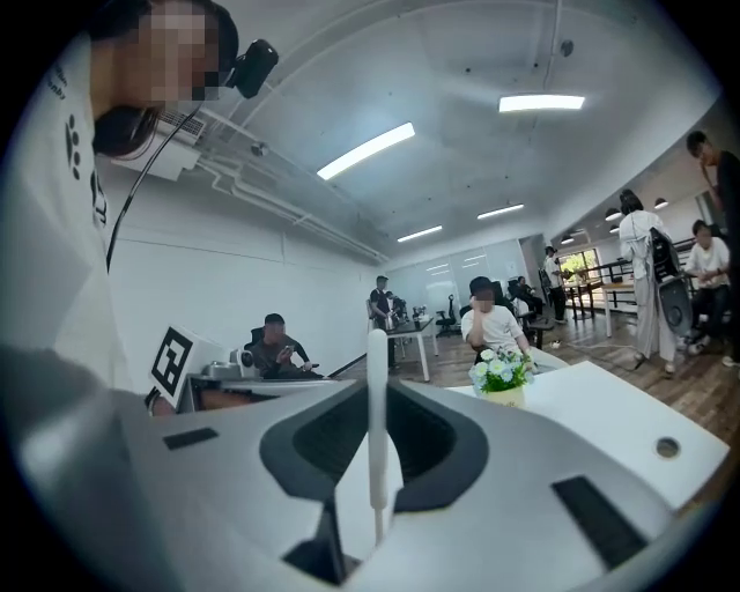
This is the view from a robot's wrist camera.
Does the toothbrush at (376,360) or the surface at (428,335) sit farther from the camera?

surface at (428,335)

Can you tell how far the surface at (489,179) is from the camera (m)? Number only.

3.414

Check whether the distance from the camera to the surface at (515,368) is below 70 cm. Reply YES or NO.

YES

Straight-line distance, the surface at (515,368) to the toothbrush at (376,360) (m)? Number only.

0.448

